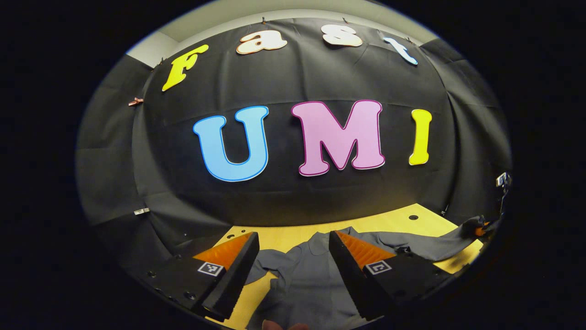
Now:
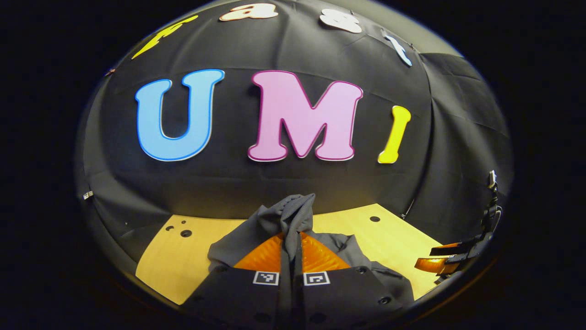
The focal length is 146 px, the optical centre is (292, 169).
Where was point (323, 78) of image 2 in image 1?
[346, 100]
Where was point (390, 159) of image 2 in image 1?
[421, 160]
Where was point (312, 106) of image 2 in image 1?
[342, 127]
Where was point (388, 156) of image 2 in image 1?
[418, 157]
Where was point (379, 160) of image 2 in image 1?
[410, 162]
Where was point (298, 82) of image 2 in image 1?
[327, 108]
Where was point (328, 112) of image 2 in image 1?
[356, 129]
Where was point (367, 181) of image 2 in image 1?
[402, 183]
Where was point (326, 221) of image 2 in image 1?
[369, 223]
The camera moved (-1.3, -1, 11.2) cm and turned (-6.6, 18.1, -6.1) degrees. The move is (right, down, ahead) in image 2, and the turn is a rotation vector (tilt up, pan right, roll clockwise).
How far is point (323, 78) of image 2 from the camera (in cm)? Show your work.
Same point in image 1: (346, 100)
Lens distortion: too large to triangulate
Depth by eye ≈ 36.8 cm
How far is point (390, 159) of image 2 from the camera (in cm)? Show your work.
Same point in image 1: (421, 160)
Lens distortion: too large to triangulate
Depth by eye ≈ 55.9 cm
